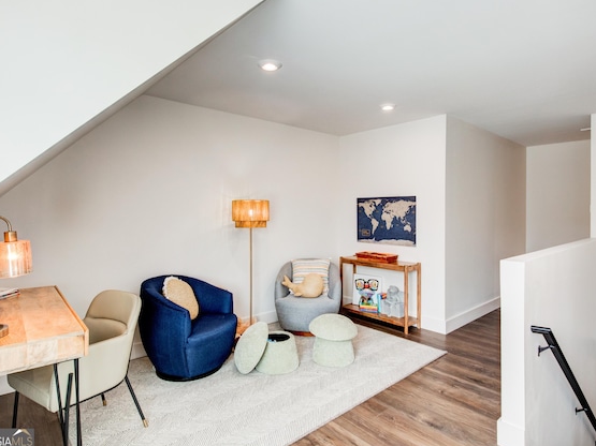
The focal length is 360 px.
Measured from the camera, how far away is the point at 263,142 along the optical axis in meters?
4.52

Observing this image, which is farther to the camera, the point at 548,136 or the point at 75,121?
the point at 548,136

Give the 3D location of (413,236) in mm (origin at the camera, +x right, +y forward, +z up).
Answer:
(1481, 4481, -171)

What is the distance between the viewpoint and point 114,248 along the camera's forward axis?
11.1 feet

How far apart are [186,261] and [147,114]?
1.55 meters

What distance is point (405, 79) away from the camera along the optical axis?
304 cm

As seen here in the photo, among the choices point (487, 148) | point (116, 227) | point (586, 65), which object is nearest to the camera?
point (586, 65)

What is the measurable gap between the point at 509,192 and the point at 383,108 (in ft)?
10.1

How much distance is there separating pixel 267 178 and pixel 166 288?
6.29 feet

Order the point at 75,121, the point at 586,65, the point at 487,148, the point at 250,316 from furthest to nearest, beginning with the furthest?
the point at 487,148 → the point at 250,316 → the point at 586,65 → the point at 75,121

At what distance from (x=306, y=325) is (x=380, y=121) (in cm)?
266

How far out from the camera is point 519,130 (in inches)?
192

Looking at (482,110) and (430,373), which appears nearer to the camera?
(430,373)

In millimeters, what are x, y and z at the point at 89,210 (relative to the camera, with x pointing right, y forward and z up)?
(-1862, 3246, 110)

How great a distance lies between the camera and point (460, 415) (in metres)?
2.50

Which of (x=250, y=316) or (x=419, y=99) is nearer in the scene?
(x=419, y=99)

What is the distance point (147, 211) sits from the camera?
360 centimetres

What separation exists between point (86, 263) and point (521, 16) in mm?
3755

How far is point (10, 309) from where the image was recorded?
2057mm

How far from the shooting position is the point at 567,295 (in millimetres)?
2979

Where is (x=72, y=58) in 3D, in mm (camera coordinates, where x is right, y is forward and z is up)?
(-874, 1409, 640)

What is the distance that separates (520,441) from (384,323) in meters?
2.41

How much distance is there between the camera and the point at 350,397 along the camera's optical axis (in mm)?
2724
